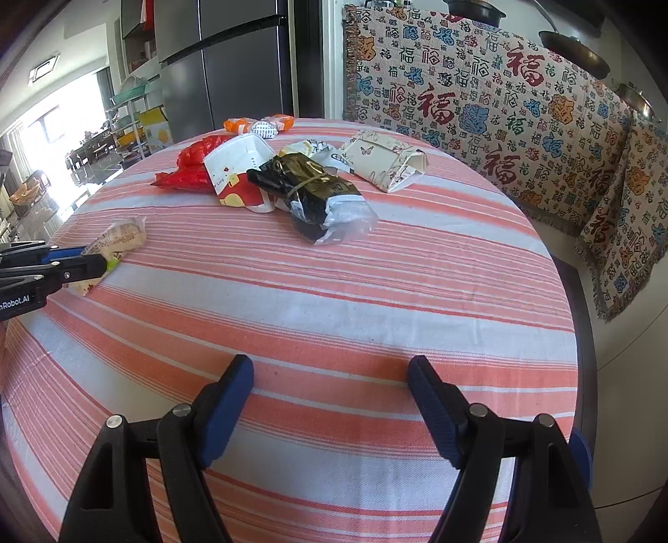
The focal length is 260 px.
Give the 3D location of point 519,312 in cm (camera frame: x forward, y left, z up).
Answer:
(13.0, -12.1, -1.6)

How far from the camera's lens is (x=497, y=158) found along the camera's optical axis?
55.1cm

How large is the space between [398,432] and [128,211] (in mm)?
315

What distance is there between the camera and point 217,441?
0.069 m

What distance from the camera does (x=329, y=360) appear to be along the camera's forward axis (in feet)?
0.380

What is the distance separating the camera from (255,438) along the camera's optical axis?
0.301 feet

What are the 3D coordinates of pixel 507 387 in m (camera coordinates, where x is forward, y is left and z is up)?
(0.101, -0.092, -0.052)

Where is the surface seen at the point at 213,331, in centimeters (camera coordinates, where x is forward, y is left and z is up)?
(12.4, 6.1, -2.4)

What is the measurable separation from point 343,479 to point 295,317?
0.082m

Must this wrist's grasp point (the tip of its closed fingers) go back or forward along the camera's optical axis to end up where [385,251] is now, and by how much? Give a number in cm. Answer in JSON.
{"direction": "forward", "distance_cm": 3.3}

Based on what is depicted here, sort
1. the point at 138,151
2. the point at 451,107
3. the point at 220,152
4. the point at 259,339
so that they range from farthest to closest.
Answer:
the point at 138,151 → the point at 451,107 → the point at 220,152 → the point at 259,339

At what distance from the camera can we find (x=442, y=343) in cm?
12.0

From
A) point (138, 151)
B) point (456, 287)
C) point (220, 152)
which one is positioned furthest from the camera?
point (138, 151)

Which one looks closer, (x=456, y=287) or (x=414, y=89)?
(x=456, y=287)

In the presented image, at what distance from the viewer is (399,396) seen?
10.4cm

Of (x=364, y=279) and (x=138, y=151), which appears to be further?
(x=138, y=151)

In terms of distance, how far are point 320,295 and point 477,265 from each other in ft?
0.360

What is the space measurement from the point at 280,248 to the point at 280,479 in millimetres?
133

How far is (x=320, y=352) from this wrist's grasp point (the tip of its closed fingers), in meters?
0.013

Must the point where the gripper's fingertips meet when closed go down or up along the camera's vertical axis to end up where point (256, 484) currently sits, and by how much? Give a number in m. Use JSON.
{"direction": "down", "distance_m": 0.044}

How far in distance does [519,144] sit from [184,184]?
0.785 m

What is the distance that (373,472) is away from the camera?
0.083 m

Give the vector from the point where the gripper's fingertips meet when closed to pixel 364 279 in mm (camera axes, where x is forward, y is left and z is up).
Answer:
(18, -19, 41)

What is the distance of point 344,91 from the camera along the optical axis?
0.616 meters

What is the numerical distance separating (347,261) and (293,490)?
0.127m

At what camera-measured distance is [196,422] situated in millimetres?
66

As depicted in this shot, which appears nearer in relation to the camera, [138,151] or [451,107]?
[451,107]
